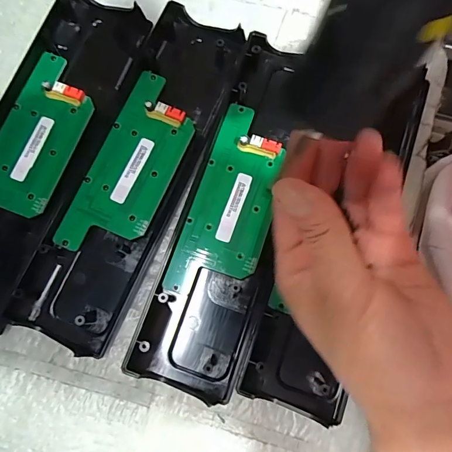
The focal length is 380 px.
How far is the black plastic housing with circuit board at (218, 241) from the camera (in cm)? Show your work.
Edges: (296, 56), (169, 384)
Actual size ≈ 24.0 cm
Size in the image = √((296 − 169)² + (384 − 56)²) = 352 px
Depth = focal length × actual size / size in the image = 380 × 24.0 / 352 = 25.9 cm
